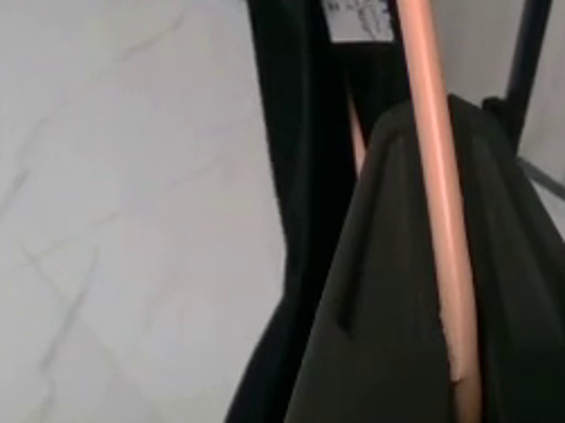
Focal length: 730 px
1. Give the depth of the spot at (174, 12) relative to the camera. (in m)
about 2.12 meters
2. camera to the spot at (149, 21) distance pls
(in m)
about 2.08 meters
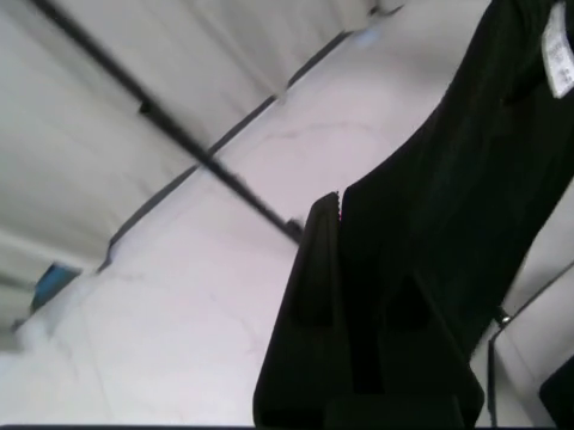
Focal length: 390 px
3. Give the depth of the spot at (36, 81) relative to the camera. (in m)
about 1.15 meters
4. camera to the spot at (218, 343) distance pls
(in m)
about 1.21 meters
